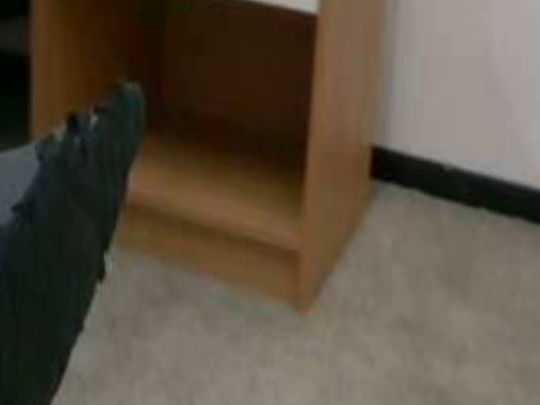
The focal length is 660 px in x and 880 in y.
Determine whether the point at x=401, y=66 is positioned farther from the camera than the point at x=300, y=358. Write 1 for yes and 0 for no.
1

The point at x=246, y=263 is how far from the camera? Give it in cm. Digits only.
82.2

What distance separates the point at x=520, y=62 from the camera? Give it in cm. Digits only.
98.5

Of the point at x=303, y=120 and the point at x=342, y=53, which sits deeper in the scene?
point at x=303, y=120

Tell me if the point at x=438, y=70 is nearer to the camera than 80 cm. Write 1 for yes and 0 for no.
0

